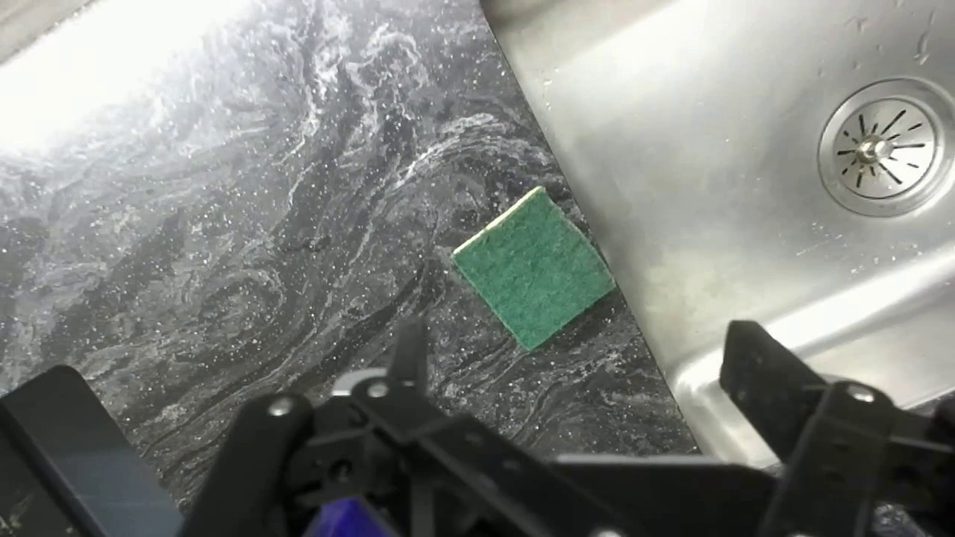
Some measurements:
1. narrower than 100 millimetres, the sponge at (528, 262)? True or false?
true
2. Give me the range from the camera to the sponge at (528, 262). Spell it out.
three hundred thirty-nine millimetres
